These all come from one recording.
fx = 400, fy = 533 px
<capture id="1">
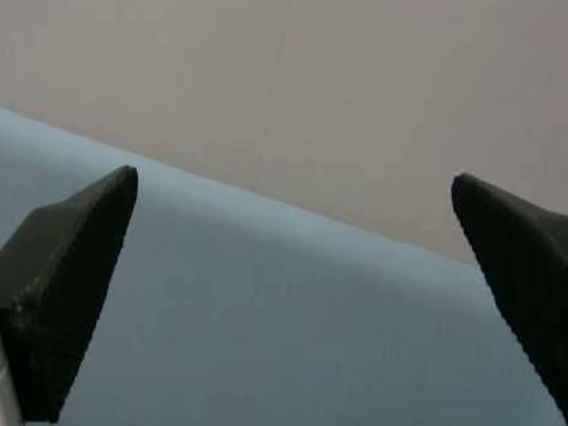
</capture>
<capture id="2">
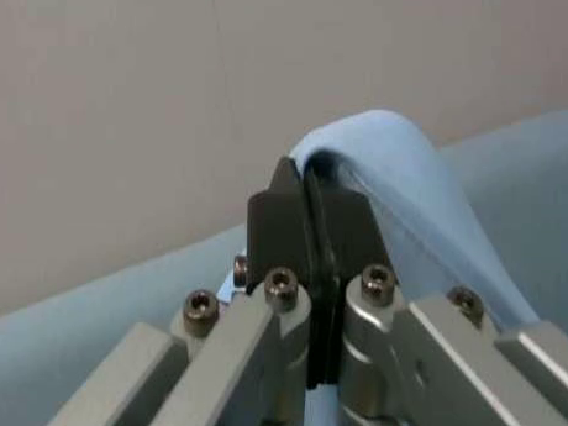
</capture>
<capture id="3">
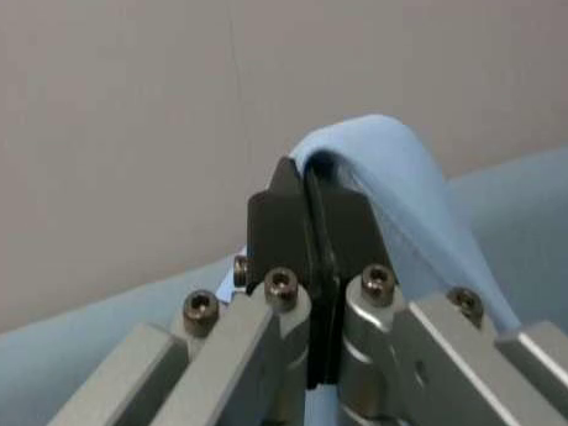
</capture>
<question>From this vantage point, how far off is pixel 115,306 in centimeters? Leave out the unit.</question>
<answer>57.6</answer>
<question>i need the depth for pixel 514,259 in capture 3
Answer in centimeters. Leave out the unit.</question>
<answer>65.8</answer>
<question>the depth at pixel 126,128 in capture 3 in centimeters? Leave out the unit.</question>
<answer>62.8</answer>
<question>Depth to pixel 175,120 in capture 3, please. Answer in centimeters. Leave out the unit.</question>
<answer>64.4</answer>
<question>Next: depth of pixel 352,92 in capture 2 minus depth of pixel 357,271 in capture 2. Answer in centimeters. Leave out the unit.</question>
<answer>60.7</answer>
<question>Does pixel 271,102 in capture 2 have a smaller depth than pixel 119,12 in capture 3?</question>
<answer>No</answer>
